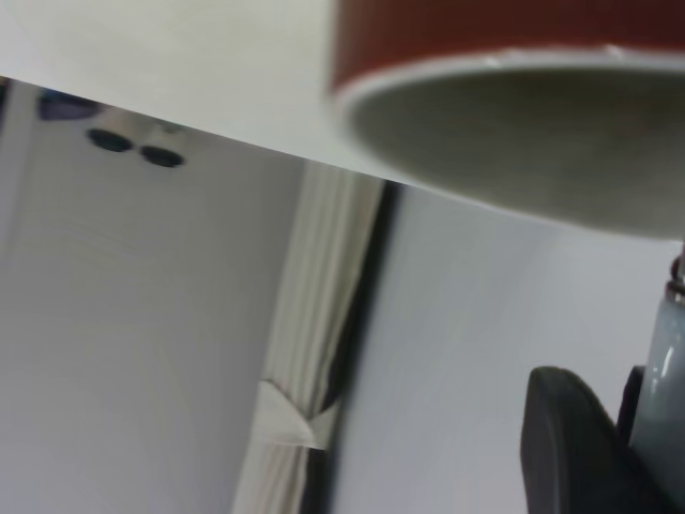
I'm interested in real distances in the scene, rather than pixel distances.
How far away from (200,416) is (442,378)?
71.3 cm

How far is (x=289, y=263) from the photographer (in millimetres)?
1293

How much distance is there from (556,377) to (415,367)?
2.766ft

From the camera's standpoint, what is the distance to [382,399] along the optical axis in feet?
3.45

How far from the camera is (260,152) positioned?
4.621 ft

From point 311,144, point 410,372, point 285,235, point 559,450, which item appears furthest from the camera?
point 285,235

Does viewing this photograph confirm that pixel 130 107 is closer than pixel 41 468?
Yes

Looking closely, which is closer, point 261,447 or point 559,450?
point 559,450

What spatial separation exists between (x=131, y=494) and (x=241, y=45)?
125.0cm

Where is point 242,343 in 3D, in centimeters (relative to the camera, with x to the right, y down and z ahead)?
(-23.0, 16.8, 140.4)

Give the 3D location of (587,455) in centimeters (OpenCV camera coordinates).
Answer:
(3.3, 2.7, 9.3)

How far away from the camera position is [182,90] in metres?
0.47

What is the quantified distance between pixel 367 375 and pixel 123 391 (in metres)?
0.55

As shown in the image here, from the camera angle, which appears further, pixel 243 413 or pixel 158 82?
pixel 243 413

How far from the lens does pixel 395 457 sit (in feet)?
3.14

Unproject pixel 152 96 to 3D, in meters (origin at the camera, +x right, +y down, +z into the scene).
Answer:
(-0.152, -0.129, 0.508)

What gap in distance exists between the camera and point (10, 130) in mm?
1347

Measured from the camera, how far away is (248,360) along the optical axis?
1.41m

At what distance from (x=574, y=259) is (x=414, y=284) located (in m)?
0.40

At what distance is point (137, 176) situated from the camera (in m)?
1.38

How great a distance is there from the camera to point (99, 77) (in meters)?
0.49

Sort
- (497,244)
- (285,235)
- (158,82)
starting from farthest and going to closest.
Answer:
(285,235), (497,244), (158,82)

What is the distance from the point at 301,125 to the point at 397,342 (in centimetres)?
60.0
